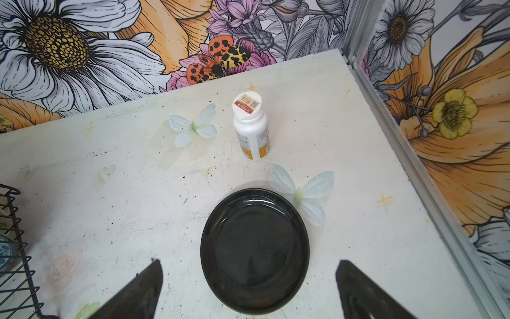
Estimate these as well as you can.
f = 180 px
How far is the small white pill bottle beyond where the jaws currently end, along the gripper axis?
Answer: 16.7 cm
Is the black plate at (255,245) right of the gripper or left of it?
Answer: right
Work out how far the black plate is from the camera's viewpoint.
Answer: 26.0 cm
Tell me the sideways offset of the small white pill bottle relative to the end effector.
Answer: 0.4 cm to the right
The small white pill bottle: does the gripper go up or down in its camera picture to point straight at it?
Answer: up
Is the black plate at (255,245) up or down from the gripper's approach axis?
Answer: down
